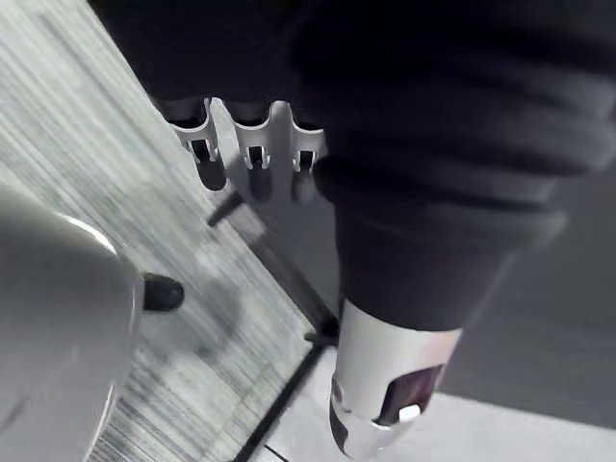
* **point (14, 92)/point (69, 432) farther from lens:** Point (14, 92)
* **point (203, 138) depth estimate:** 4.8in
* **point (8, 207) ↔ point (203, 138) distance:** 6.0in
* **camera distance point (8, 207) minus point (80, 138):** -14.9in
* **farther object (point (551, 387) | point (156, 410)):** Point (156, 410)
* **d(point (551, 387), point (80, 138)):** 35.0in
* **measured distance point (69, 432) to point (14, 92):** 24.5in
